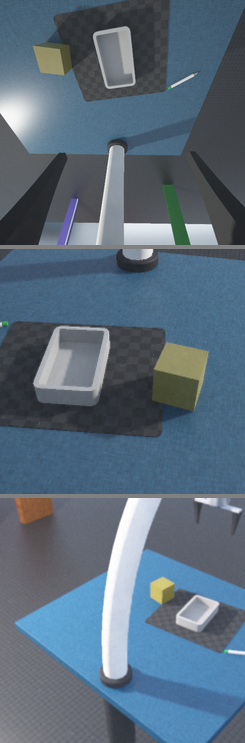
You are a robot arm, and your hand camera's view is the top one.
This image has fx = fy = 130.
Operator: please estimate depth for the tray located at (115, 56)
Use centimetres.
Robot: Somewhere near 34.6 centimetres.
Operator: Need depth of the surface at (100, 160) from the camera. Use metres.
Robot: Approximately 1.872 metres.
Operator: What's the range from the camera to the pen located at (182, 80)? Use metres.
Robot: The pen located at (182, 80) sits about 0.376 metres away.
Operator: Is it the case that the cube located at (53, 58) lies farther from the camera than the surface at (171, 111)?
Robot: No
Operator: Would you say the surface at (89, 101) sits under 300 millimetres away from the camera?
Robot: No
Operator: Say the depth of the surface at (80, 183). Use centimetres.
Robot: It's roughly 232.5 centimetres from the lens.
